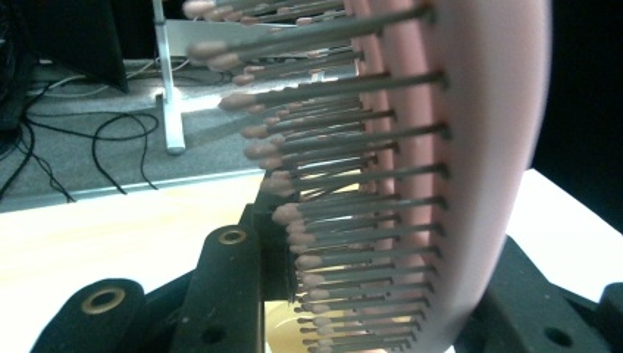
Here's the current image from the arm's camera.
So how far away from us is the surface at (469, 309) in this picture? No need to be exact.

3 in

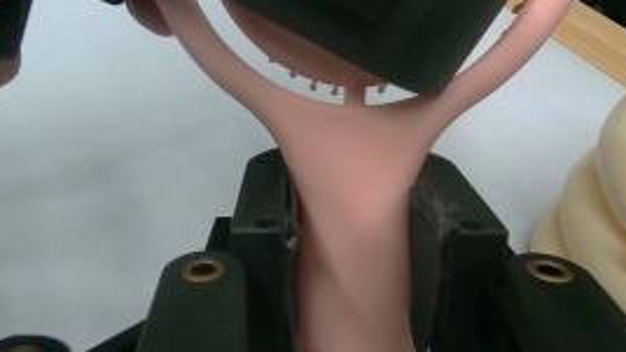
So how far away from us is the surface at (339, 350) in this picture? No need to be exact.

4 in

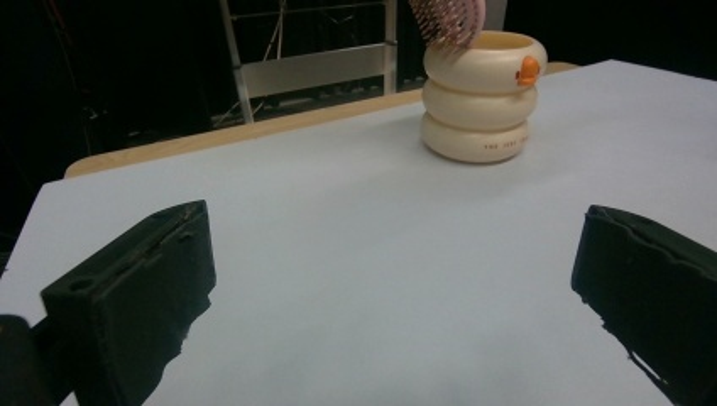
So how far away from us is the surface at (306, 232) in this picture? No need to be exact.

10 in

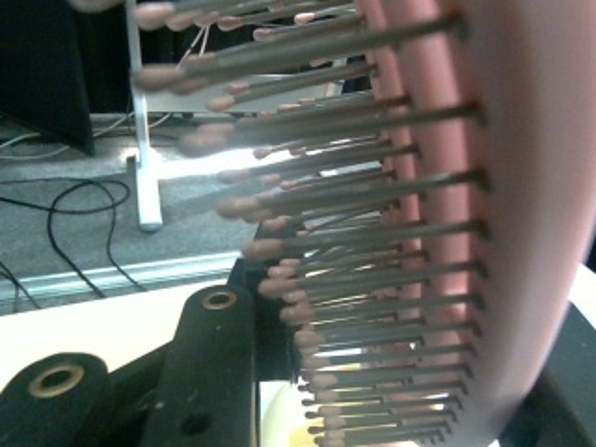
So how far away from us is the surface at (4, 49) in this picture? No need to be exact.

54 in

